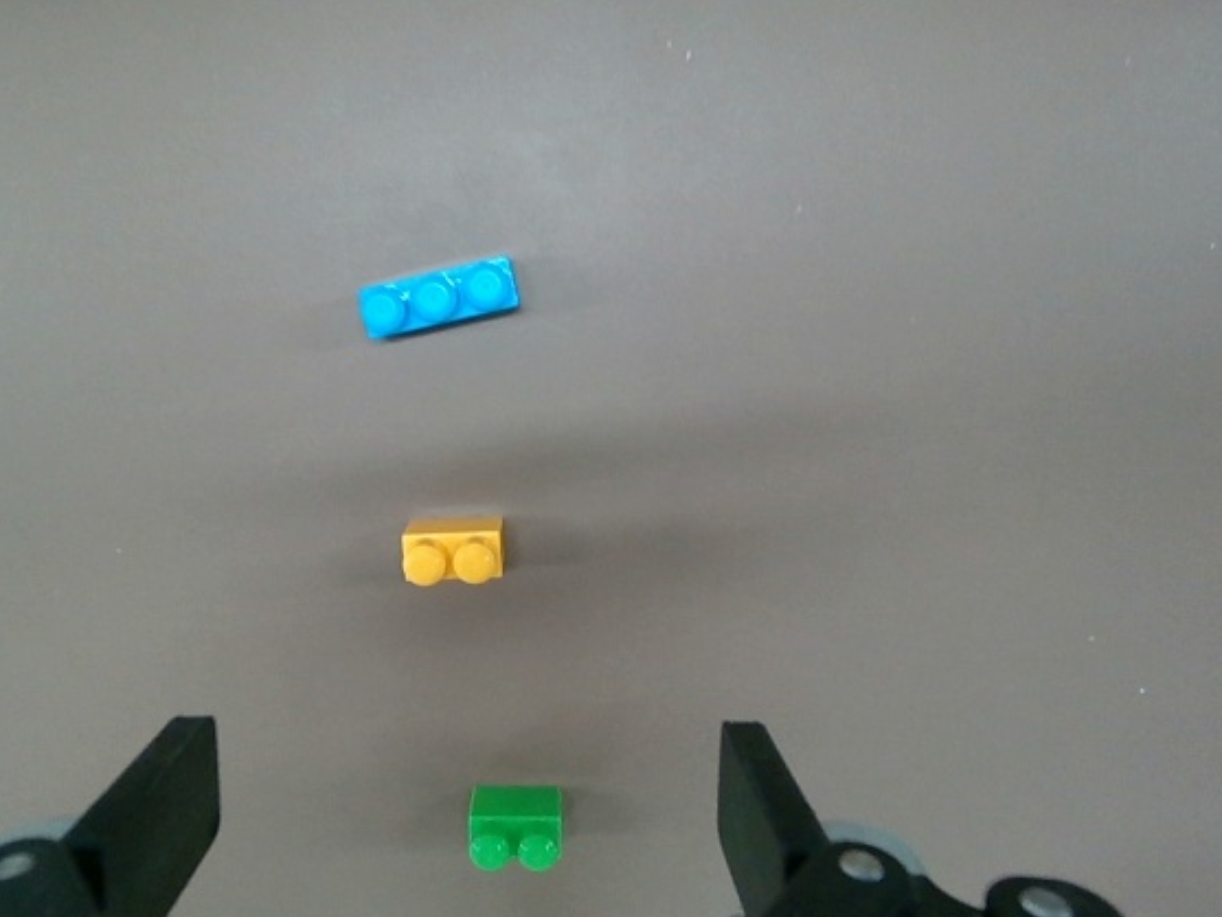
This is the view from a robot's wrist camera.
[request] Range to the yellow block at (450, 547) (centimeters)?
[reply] 54.2 centimeters
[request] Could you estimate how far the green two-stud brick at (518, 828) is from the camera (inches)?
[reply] 22.5 inches
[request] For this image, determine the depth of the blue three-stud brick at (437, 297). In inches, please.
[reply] 20.0 inches
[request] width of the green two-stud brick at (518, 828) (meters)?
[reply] 0.064 meters
